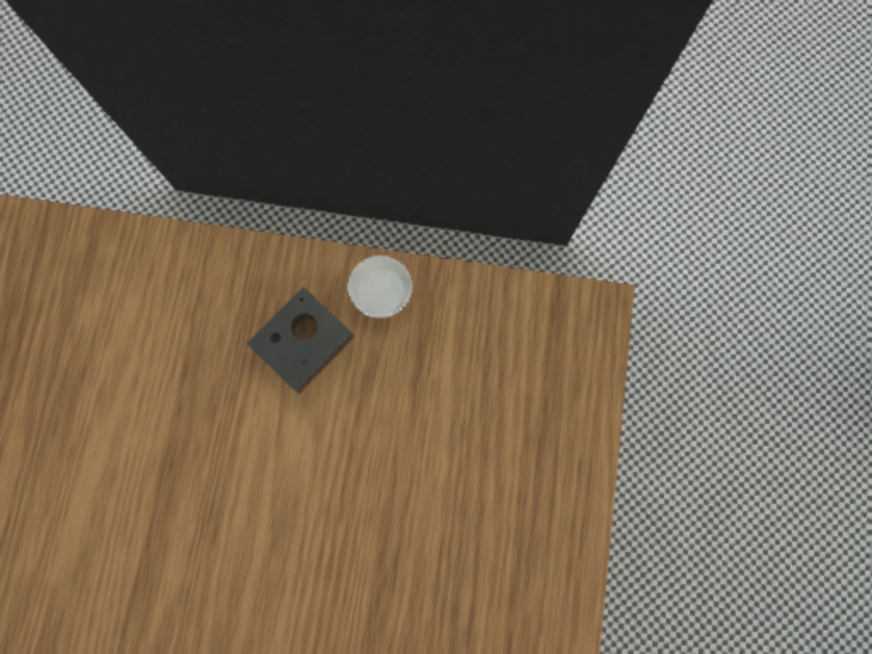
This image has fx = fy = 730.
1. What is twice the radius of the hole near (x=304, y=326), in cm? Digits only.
4
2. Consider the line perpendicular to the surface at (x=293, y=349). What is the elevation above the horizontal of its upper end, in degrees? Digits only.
90
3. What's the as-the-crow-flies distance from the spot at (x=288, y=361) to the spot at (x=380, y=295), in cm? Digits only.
18
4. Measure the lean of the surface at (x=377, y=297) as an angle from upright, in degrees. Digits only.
90
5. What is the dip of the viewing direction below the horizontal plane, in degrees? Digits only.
79
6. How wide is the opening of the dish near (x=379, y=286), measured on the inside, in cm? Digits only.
9
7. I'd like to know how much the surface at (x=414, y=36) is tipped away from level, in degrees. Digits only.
90
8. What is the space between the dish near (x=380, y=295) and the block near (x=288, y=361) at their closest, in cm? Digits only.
3
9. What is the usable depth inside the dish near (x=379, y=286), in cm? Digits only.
3
